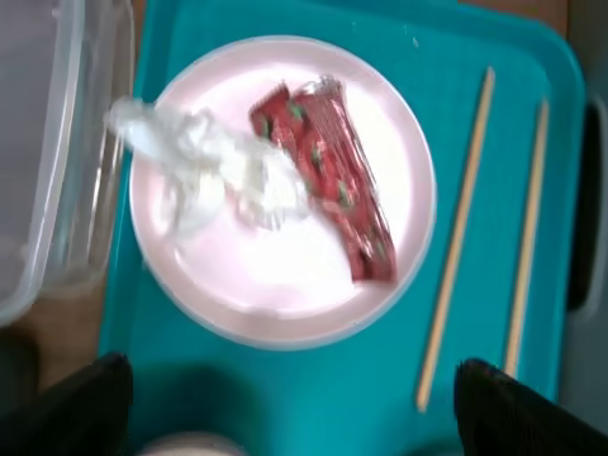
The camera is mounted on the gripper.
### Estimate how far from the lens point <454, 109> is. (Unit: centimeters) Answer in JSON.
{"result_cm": 29}

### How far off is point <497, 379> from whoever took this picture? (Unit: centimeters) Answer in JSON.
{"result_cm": 8}

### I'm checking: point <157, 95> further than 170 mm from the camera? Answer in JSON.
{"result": true}

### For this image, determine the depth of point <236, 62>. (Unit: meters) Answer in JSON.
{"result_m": 0.25}

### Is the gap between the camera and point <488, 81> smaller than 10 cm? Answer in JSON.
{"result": false}

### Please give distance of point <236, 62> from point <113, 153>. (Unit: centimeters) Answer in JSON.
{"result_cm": 9}

